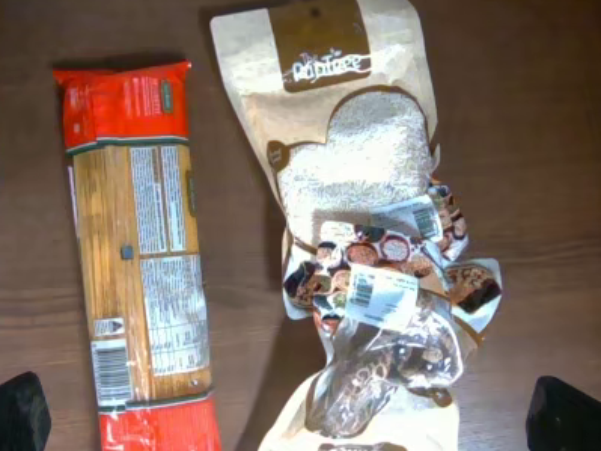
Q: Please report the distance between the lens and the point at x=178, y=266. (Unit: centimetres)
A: 33.9 cm from the camera.
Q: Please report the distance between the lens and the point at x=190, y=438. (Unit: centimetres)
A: 33.3 cm from the camera.
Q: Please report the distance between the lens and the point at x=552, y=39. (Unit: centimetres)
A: 42.5 cm from the camera.
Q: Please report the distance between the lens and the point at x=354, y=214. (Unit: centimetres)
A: 35.6 cm from the camera.
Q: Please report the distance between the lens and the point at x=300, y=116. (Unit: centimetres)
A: 36.6 cm from the camera.
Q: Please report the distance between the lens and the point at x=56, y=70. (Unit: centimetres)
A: 36.4 cm from the camera.
